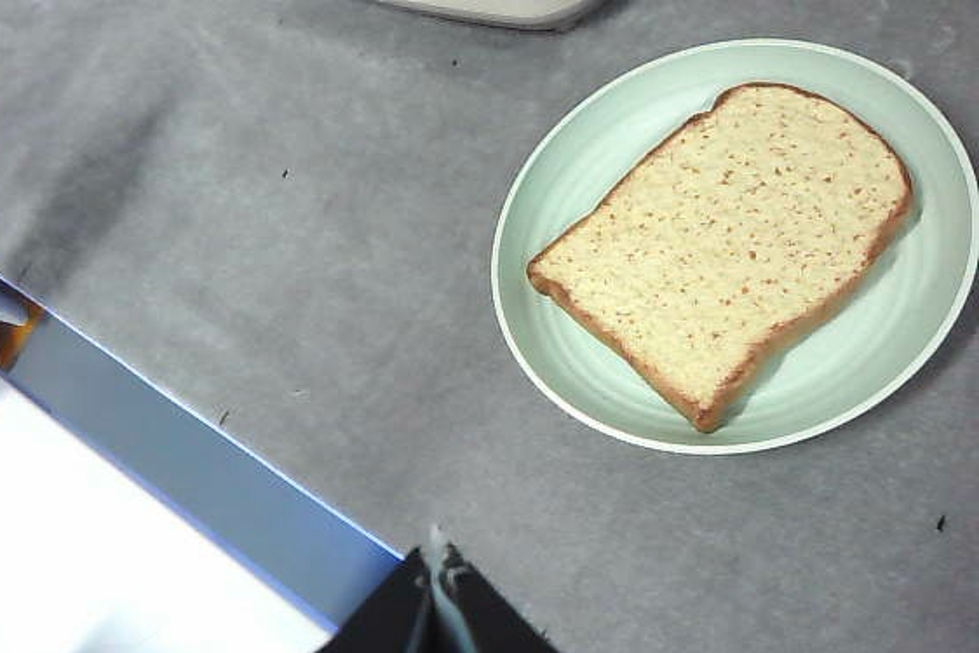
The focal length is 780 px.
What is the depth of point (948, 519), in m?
0.297
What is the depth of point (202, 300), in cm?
47.6
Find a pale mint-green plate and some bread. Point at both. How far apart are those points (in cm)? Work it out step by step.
Pale mint-green plate: at (852, 361), depth ≈ 32.1 cm
Bread: at (753, 222), depth ≈ 34.0 cm
Difference across the image ≈ 7.0 cm
Depth difference = 34.0 − 32.1 = 1.9 cm
Straight-line distance = √(difference across the image² + depth difference²) = √(7.0² + 1.9²) = 7.3 cm
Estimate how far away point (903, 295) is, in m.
0.322
